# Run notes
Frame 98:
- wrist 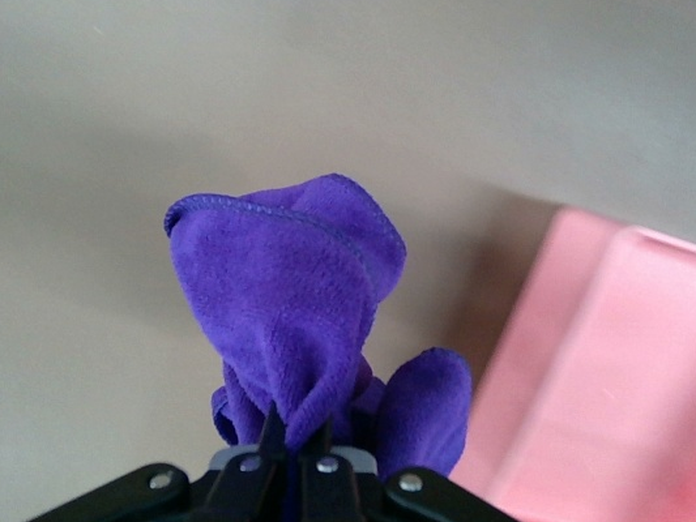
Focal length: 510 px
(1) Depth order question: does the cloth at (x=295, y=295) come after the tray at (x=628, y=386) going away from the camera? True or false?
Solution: False
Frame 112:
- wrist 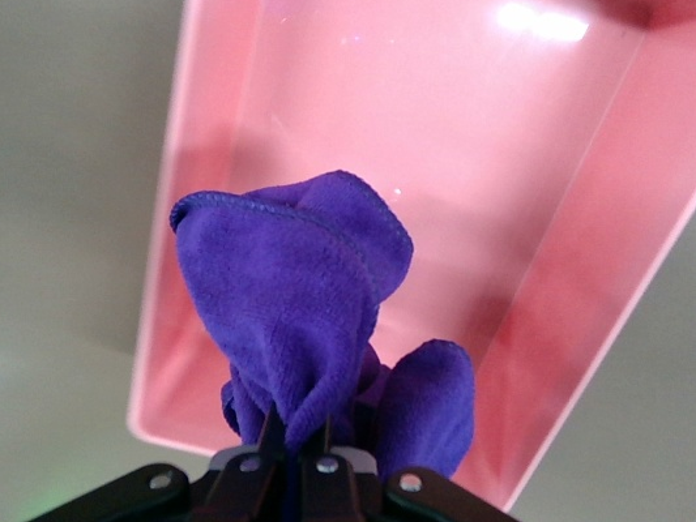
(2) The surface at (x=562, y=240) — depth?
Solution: Roughly 32.6 cm
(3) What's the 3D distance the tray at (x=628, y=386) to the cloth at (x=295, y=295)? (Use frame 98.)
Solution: Roughly 41.3 cm
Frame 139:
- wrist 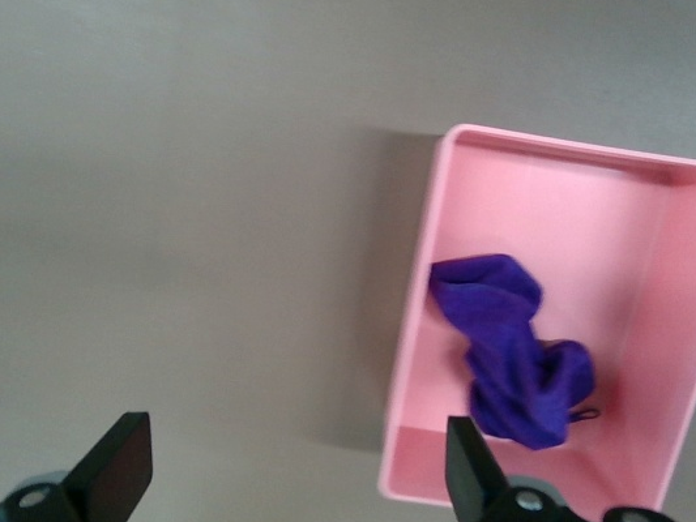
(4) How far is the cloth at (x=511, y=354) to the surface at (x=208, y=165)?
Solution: Roughly 32.7 cm
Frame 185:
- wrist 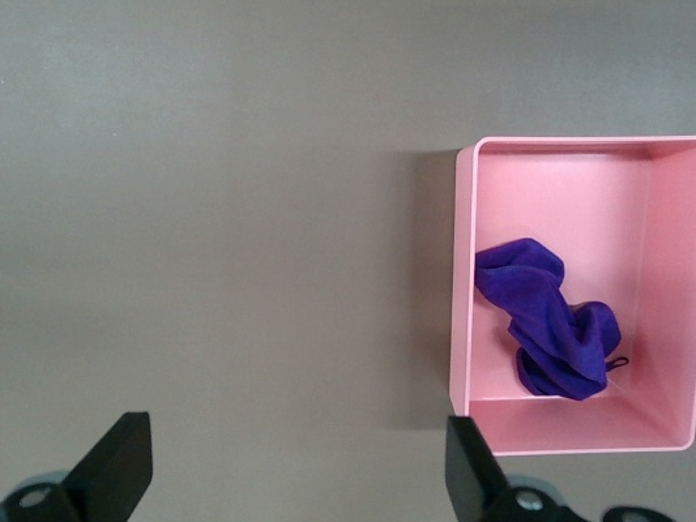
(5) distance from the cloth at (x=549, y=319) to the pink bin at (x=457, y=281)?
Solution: Roughly 10.3 cm
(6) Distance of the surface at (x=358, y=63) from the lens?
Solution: Roughly 53.3 cm
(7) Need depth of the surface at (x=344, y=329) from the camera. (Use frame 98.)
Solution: Roughly 16.0 cm
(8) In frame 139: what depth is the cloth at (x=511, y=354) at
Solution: Roughly 45.3 cm
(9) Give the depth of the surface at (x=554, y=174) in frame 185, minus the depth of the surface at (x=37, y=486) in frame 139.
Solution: 45.5 cm
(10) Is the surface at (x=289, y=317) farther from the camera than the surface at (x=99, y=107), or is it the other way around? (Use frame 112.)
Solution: The surface at (x=99, y=107)
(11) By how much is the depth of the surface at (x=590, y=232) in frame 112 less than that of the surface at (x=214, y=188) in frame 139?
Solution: 17.8 cm
